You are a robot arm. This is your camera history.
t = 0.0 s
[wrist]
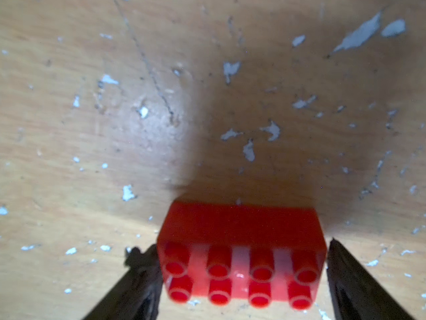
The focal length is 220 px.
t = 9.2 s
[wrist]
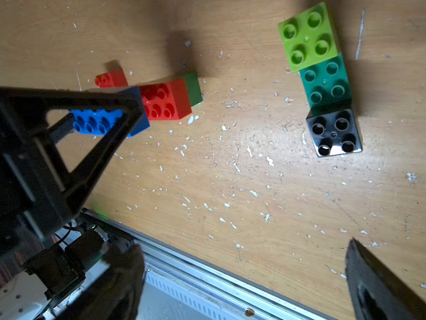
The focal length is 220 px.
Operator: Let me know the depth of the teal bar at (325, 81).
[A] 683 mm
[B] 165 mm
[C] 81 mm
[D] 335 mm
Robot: [B] 165 mm
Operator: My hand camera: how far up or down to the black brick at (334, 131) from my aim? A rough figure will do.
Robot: Up 15 mm
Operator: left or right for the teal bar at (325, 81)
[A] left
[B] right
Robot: [B] right
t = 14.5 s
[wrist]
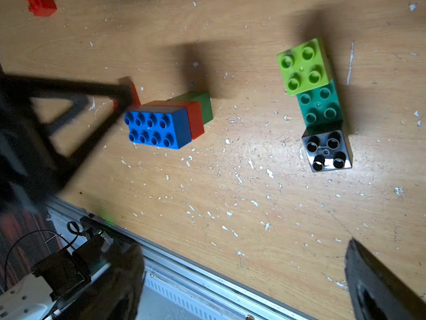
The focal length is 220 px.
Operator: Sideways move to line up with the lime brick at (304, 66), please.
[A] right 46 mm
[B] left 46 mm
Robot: [A] right 46 mm
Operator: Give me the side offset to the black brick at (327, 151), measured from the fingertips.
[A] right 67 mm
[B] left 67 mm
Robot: [A] right 67 mm
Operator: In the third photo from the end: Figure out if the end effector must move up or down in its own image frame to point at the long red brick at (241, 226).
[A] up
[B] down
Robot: [A] up
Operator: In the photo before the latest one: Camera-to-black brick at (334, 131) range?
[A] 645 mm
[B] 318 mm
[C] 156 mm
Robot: [C] 156 mm
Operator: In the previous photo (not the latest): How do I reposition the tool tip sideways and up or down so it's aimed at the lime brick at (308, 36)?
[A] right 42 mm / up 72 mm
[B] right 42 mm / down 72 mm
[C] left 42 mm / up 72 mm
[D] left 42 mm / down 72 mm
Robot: [A] right 42 mm / up 72 mm
